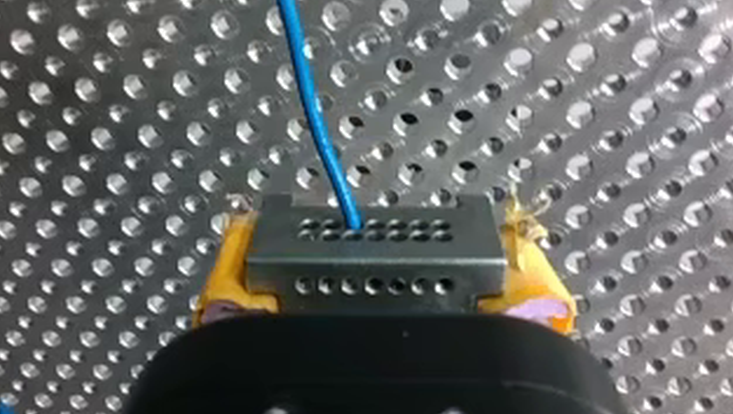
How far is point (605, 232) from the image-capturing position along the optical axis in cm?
27.9

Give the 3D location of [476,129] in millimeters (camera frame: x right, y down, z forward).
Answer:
(42, -30, 269)

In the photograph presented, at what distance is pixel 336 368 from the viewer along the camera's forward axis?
0.082m

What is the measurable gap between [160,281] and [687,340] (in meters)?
0.236

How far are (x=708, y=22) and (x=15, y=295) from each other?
328 mm

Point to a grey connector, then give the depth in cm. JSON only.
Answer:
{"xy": [371, 235], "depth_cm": 12.7}

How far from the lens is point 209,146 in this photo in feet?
0.960

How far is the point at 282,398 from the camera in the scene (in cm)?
7.8

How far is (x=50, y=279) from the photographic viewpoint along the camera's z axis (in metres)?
0.342

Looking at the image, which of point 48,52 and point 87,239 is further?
point 87,239

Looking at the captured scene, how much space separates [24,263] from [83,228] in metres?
0.044

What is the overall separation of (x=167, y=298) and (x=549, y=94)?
0.646 ft

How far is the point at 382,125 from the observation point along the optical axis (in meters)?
0.275

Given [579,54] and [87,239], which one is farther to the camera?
[87,239]

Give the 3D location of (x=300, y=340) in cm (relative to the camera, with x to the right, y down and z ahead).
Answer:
(-0.8, 1.6, 8.7)

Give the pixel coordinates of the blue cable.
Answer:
(305,87)

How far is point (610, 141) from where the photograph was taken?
0.865ft

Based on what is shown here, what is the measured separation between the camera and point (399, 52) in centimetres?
26.0

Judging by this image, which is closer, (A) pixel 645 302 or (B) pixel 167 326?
(A) pixel 645 302
